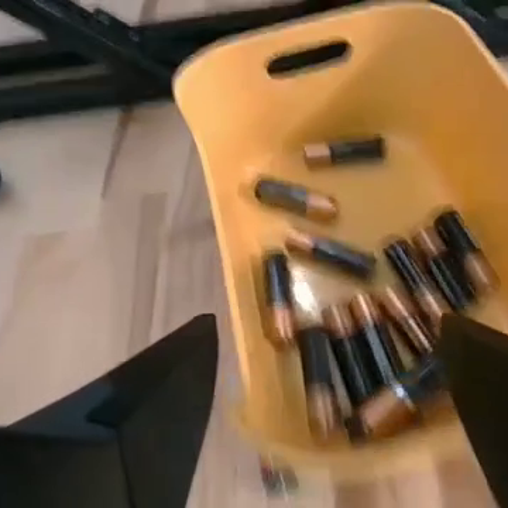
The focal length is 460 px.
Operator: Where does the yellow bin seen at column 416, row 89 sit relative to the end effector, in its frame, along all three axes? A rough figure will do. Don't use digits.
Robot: sixty millimetres right, fifty-two millimetres up, one hundred eighty-three millimetres forward
